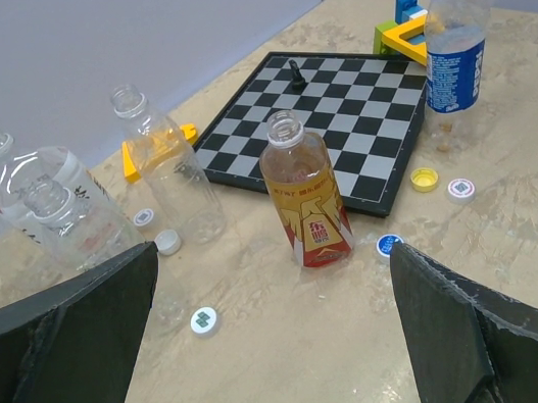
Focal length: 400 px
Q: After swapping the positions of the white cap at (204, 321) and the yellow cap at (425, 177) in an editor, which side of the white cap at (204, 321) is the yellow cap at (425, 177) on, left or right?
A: left
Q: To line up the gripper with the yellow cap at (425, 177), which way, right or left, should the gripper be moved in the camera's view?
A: right
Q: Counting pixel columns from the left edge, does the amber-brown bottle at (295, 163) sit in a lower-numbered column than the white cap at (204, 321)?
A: no
